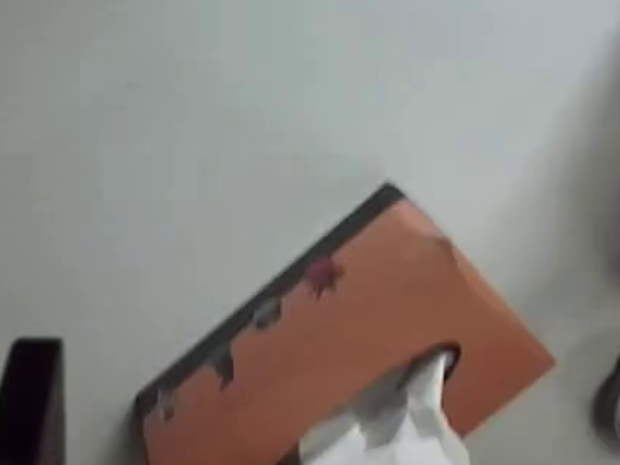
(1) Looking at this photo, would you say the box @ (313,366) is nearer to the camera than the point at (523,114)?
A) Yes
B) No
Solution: A
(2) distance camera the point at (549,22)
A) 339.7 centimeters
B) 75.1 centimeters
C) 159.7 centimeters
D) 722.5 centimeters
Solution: B
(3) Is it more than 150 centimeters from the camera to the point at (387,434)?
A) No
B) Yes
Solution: A
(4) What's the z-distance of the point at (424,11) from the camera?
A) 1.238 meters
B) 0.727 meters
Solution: B
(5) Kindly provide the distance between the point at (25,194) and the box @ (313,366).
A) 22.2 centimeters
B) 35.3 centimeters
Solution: A
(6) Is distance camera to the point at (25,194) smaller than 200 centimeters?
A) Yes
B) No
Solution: A
